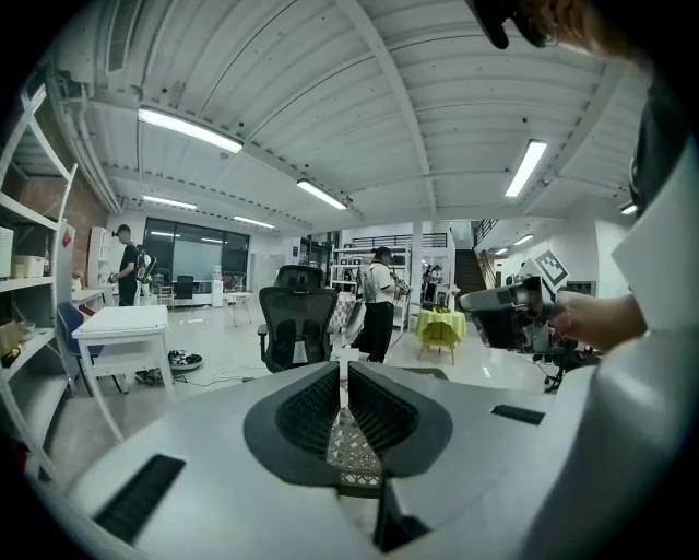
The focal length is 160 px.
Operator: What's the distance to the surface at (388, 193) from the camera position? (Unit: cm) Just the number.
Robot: 310.3
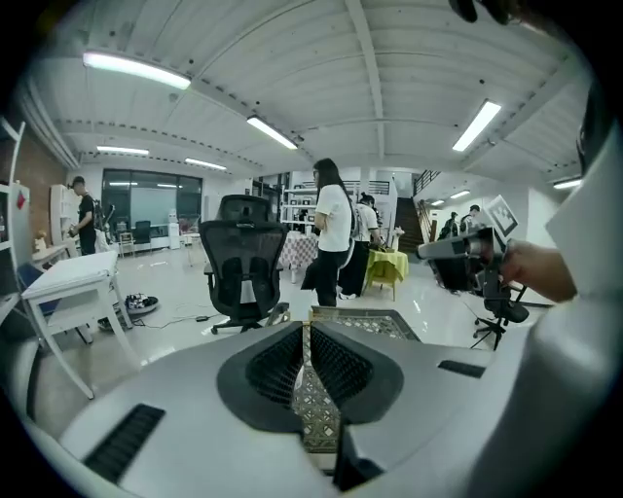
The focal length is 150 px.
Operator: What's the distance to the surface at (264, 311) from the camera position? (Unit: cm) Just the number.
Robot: 95.4
